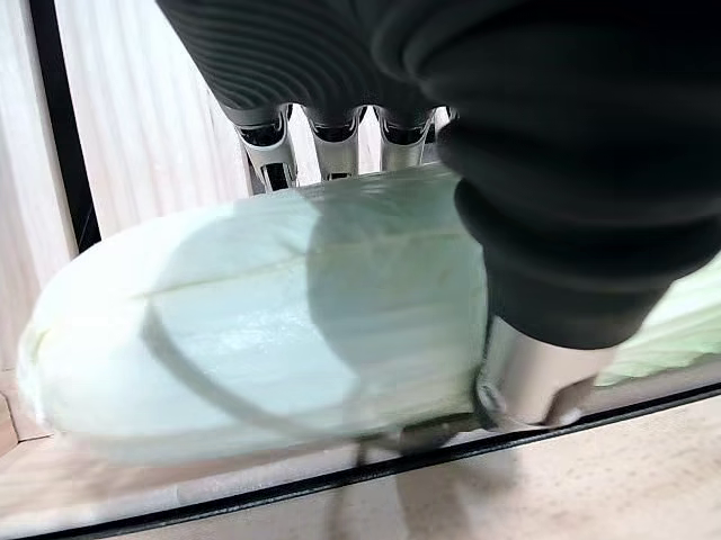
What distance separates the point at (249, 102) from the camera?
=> Around 9.0 cm.
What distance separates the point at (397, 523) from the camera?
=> Around 6.6 cm.
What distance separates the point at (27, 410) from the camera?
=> Around 9.8 cm.
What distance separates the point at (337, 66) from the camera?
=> Around 7.1 cm.
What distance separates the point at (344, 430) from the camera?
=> Around 7.9 cm.
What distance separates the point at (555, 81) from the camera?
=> Around 4.0 cm.
